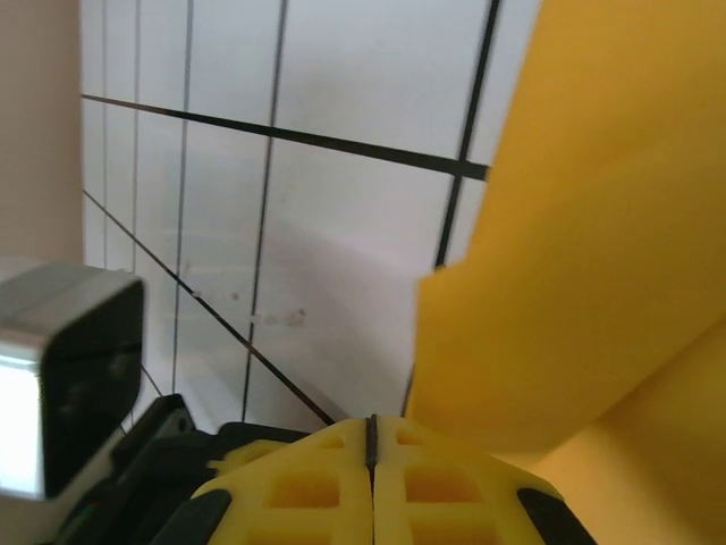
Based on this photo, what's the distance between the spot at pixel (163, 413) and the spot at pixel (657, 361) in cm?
Close to 15.8 cm.
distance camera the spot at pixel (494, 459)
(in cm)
I'd say 7.1 cm.
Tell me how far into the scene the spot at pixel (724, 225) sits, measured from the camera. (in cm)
Somewhere near 7.3 cm.
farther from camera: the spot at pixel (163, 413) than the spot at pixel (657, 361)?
yes
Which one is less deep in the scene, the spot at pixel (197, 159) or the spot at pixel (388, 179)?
the spot at pixel (388, 179)
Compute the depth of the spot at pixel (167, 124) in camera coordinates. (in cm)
Approximately 28.2 cm.
